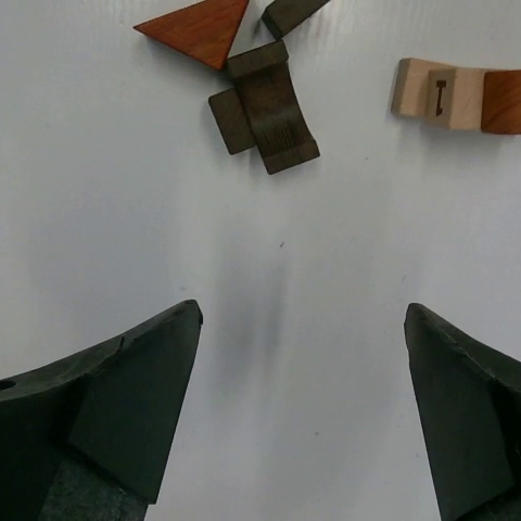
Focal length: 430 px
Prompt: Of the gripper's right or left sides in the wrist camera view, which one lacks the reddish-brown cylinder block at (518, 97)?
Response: Left.

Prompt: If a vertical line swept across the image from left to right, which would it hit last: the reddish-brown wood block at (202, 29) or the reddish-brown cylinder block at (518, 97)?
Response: The reddish-brown cylinder block.

